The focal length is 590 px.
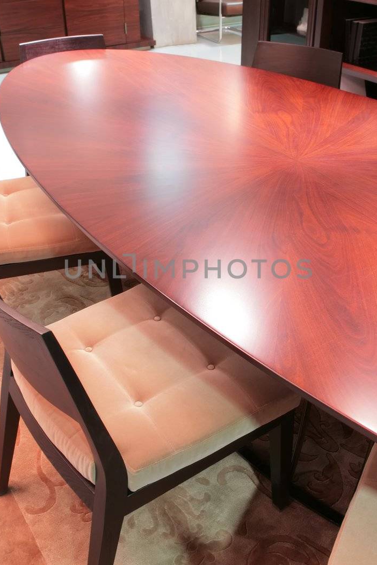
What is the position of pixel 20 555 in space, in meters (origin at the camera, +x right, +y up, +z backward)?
(-0.39, -0.63, -1.38)

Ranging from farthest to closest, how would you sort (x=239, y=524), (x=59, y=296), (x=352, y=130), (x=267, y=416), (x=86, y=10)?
(x=86, y=10) > (x=59, y=296) > (x=352, y=130) > (x=239, y=524) > (x=267, y=416)

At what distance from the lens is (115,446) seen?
3.19 feet

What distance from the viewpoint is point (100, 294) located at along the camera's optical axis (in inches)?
90.2

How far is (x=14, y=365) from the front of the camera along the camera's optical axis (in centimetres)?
117

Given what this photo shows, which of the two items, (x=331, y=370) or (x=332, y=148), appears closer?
(x=331, y=370)

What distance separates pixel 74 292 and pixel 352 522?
5.22 feet

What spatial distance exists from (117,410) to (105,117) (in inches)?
41.6

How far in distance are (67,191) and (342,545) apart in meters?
0.93

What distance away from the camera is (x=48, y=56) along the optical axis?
2.64m

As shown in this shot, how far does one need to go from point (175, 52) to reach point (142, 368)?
5.15 m

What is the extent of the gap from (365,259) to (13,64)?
16.7 feet

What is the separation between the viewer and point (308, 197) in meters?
1.32

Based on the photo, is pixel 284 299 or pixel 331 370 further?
pixel 284 299

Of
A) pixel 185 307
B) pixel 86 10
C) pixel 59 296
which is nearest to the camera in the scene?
pixel 185 307

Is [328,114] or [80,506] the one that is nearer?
[80,506]

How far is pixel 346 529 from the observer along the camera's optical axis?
914 mm

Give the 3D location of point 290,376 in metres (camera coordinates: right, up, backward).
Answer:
(0.14, -0.13, -0.82)

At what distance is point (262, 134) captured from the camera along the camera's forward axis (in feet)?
5.52

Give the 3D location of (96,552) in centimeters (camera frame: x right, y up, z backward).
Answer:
(-17, -49, -109)

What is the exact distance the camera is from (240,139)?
1647 mm

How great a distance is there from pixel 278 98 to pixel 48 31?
13.5 ft

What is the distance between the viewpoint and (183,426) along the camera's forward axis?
108cm
